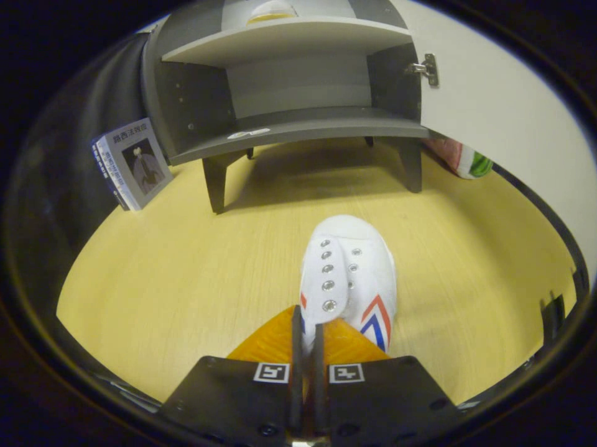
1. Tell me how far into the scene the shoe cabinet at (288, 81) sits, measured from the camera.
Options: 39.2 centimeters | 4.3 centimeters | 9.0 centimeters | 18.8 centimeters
39.2 centimeters
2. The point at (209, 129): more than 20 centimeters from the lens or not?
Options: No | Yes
Yes
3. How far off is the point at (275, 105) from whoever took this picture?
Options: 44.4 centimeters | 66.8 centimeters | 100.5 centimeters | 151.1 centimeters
44.4 centimeters
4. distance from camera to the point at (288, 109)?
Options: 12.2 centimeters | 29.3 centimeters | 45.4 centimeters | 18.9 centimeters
45.4 centimeters
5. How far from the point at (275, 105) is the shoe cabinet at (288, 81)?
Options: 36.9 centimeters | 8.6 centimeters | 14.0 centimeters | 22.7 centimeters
8.6 centimeters
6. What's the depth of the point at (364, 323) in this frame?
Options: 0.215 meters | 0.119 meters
0.119 meters
